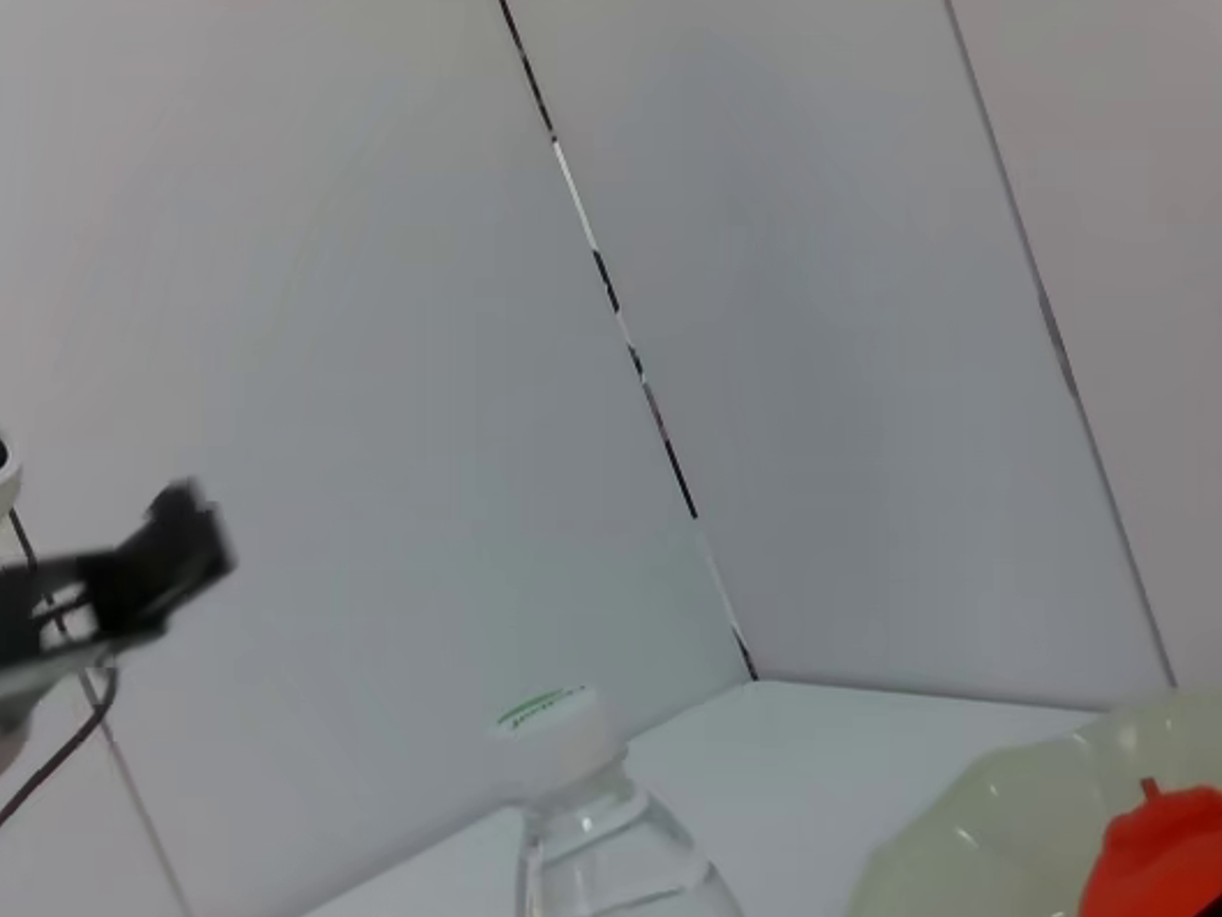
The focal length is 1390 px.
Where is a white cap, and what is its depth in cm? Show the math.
Location: (557, 735)
Endpoints: (506, 761), (605, 716)
Size in pixels = sqrt((605 - 506)^2 + (761 - 716)^2) = 109 px
Real size: about 2.6 cm
Distance = focal length * real size / size in pixels = 1390 * 2.6 / 109 = 33.2 cm
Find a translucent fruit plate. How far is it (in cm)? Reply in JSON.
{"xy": [964, 911], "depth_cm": 49.6}
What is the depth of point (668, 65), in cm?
84.1
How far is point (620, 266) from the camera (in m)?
0.978
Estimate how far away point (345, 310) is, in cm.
91.4
